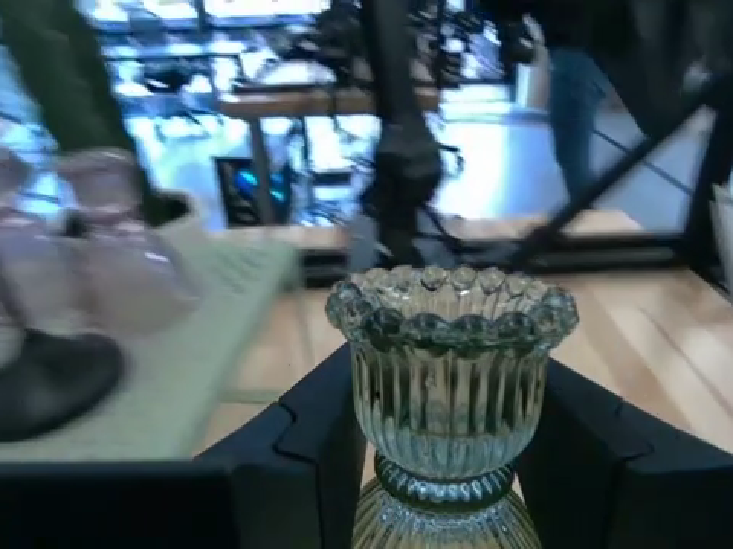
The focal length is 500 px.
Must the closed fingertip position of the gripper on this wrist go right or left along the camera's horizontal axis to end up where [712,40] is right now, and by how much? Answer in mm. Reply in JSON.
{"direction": "right", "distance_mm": 167}

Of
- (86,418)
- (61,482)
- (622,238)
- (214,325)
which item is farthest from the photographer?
(622,238)

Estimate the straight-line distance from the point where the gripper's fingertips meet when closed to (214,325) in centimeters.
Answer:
20.9

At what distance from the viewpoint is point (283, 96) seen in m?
1.82

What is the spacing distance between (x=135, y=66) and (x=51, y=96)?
161.92 inches

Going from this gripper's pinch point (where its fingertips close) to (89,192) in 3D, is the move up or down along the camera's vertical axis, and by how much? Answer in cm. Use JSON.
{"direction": "up", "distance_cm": 6.3}

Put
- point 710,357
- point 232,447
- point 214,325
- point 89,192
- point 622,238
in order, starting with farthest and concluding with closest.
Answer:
point 622,238
point 710,357
point 214,325
point 89,192
point 232,447

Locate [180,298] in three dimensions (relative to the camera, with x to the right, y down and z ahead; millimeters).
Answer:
(-110, 14, 300)

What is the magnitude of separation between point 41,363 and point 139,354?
0.04m

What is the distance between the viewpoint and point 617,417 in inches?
2.66

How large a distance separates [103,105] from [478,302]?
420 mm

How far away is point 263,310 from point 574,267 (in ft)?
1.46

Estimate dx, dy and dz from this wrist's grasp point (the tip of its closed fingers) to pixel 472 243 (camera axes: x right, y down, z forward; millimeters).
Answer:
(125, -62, 541)

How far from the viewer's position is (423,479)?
7.8 cm

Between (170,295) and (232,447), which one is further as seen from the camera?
(170,295)

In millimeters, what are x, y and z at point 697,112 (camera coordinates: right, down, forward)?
(355, -175, 509)

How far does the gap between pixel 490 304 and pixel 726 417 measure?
1.401ft

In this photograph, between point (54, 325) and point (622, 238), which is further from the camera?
point (622, 238)

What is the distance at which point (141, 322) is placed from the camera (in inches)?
11.35

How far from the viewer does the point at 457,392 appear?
0.07 metres

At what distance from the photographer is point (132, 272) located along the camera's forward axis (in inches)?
11.04

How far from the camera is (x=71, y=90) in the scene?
1.293ft

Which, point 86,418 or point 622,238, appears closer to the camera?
point 86,418

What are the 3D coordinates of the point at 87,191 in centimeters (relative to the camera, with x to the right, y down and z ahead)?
(-14.4, -4.3, 26.2)

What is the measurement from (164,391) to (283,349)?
27.6 cm

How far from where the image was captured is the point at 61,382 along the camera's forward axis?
240 millimetres

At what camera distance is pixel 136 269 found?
0.28m
